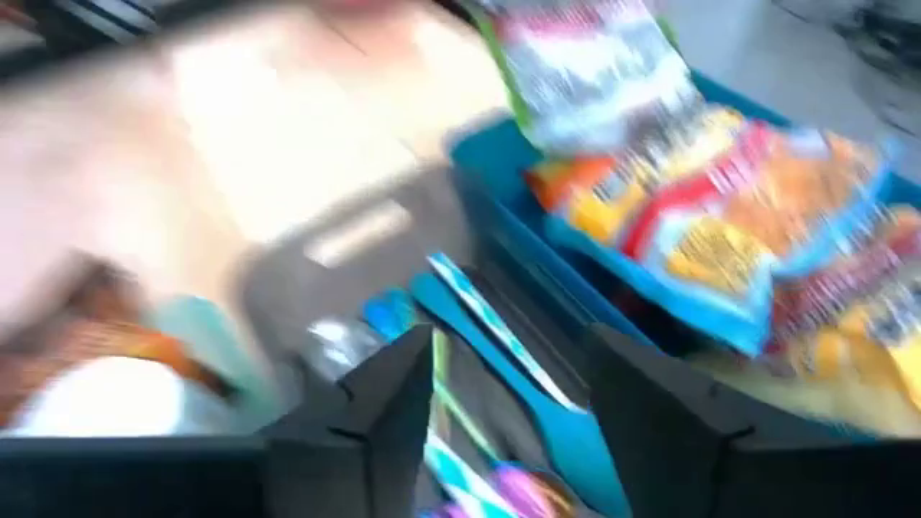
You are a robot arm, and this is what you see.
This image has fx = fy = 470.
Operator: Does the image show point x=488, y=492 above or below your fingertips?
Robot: Below.
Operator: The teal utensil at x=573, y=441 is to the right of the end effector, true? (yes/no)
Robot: Yes.
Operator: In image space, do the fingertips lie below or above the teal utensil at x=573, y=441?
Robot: Above.
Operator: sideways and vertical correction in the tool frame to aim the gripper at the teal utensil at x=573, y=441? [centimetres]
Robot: right: 4.5, down: 11.1
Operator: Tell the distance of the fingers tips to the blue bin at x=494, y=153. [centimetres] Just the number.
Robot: 22.5
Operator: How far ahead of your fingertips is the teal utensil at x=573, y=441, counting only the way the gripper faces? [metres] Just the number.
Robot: 0.091
